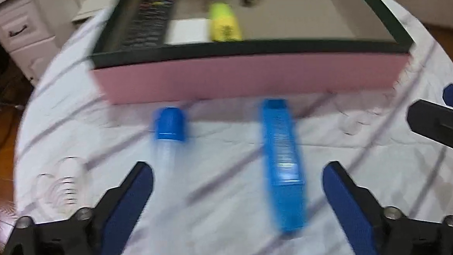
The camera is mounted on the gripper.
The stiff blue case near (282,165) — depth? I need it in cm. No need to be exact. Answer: about 15 cm
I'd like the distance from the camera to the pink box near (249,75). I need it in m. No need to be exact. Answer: about 0.19 m
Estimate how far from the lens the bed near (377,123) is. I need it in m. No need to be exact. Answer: about 0.18 m
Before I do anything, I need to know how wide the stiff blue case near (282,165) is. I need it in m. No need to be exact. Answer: about 0.03 m
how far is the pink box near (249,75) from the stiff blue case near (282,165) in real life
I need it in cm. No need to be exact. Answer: about 7 cm
